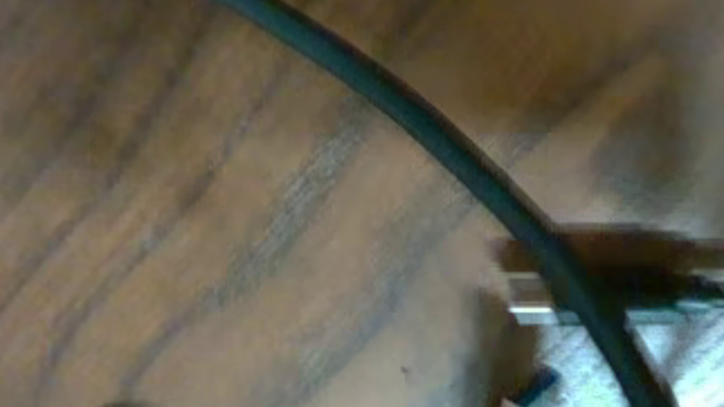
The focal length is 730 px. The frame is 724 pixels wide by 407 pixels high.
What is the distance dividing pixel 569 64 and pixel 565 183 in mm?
20

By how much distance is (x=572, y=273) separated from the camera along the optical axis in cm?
12.0

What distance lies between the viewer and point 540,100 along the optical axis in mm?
116

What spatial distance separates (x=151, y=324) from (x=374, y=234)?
1.76 inches

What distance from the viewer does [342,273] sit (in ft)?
0.428

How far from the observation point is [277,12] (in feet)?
0.391

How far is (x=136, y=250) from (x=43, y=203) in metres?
0.017

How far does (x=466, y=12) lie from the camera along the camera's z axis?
11.4 centimetres

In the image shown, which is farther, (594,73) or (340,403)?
(340,403)

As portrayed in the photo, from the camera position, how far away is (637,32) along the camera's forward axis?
11.1 cm

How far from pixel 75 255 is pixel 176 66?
0.130 feet

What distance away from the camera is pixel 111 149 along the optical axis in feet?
0.429

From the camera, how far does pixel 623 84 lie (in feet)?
0.371

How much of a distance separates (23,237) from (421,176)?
2.81 inches

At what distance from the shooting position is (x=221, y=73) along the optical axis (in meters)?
0.124

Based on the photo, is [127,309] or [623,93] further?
[127,309]

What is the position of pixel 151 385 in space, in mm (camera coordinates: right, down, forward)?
(-38, 34, 143)

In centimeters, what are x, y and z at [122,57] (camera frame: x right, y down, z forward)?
(-3.8, -2.4, 12.6)

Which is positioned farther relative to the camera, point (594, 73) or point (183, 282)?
point (183, 282)

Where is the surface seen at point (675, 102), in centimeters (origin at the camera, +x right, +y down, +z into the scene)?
(5.1, -1.7, 11.3)
